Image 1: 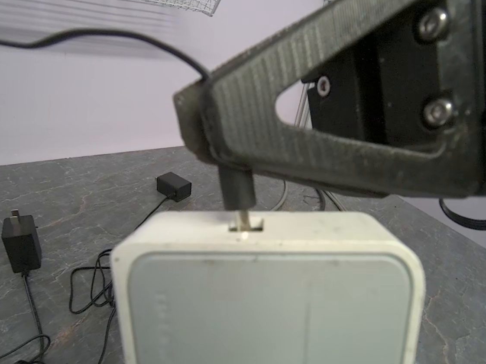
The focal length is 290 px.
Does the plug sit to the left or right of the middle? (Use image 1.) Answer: Left
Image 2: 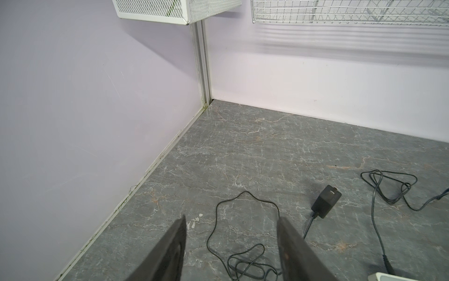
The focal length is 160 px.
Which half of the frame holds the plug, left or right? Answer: Right
